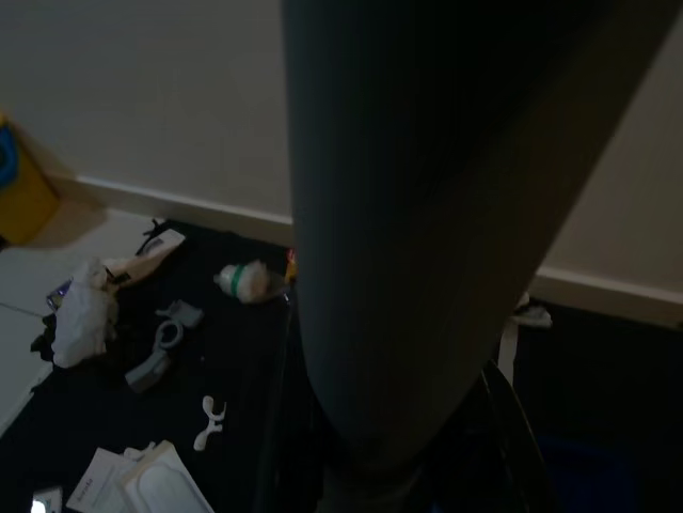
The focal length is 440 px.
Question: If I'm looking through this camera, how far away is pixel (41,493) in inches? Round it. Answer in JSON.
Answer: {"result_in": 25}

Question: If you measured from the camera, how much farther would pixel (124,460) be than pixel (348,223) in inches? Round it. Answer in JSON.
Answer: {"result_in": 24}

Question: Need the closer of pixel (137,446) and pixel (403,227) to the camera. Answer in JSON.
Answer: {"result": "pixel (403,227)"}

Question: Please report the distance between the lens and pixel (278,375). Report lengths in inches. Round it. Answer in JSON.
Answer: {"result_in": 3}

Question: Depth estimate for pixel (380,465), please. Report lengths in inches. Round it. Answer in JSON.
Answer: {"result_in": 3}

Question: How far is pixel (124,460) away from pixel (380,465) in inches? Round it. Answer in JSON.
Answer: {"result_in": 29}

